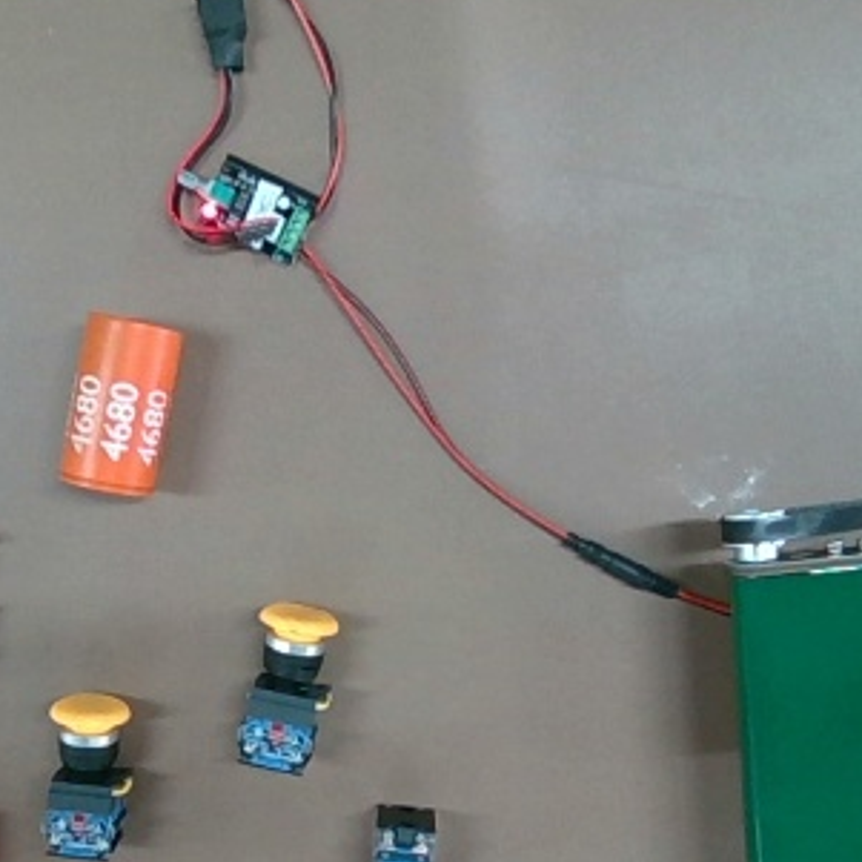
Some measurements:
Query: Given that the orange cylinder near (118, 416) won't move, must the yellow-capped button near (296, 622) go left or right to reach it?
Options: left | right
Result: left
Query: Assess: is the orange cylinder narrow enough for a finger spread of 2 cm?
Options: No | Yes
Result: No
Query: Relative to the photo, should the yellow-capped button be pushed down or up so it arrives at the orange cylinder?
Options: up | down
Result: up
